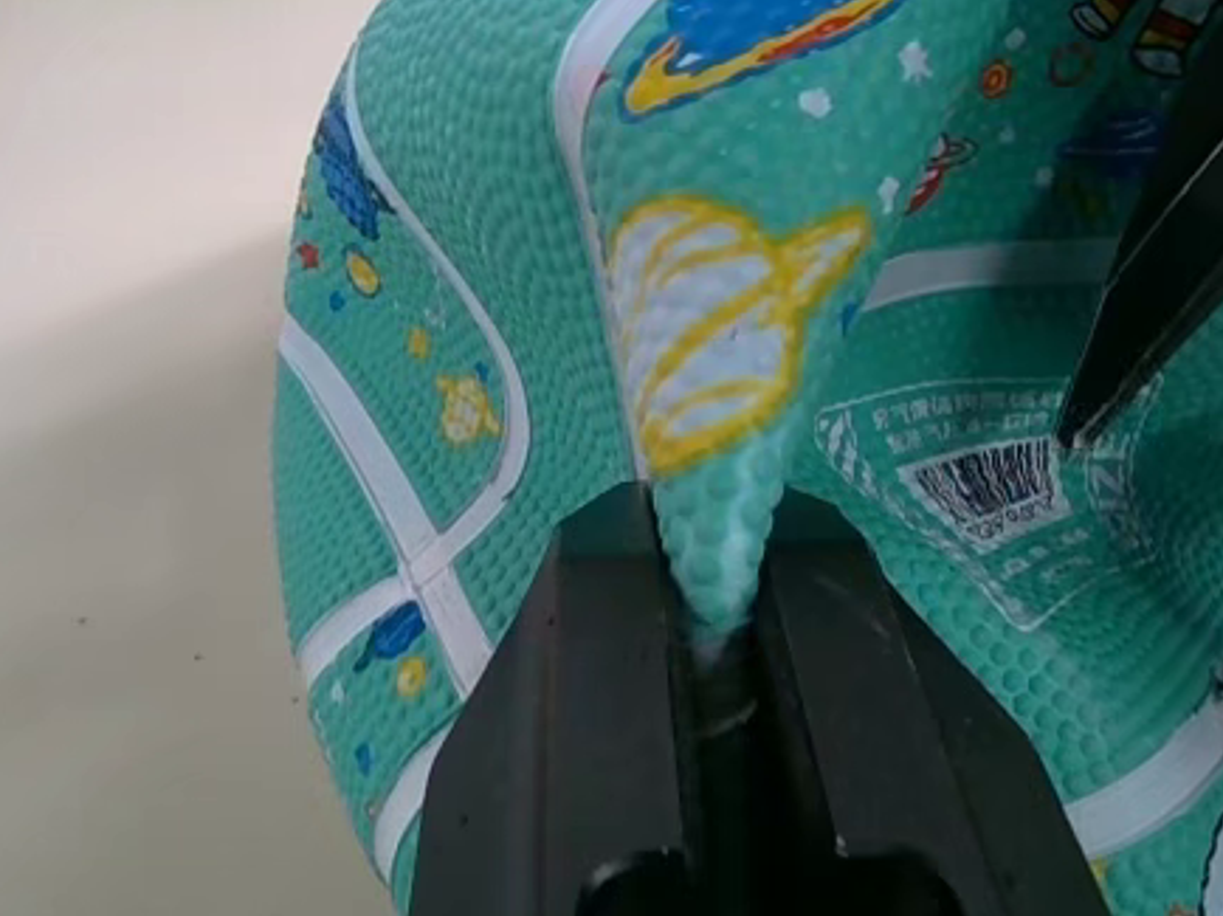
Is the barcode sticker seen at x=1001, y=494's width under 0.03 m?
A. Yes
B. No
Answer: A.
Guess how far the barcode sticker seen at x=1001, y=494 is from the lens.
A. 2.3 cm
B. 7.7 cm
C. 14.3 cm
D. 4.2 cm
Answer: C.
